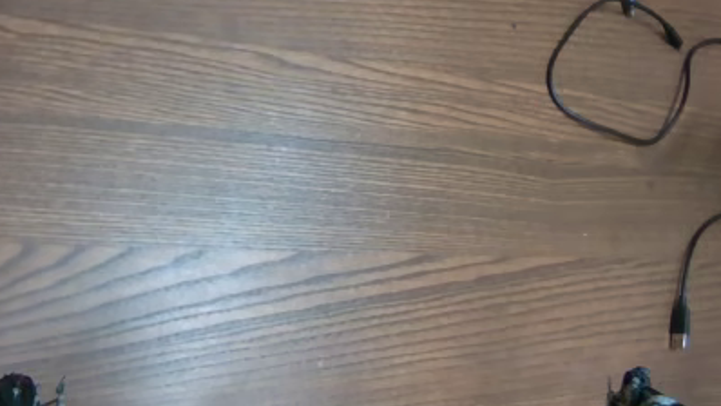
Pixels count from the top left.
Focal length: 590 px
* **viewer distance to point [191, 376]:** 0.391m
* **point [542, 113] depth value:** 0.558m
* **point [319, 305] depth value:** 0.436m
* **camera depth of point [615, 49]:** 0.613m
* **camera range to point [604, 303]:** 0.535m
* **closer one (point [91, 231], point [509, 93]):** Point [91, 231]
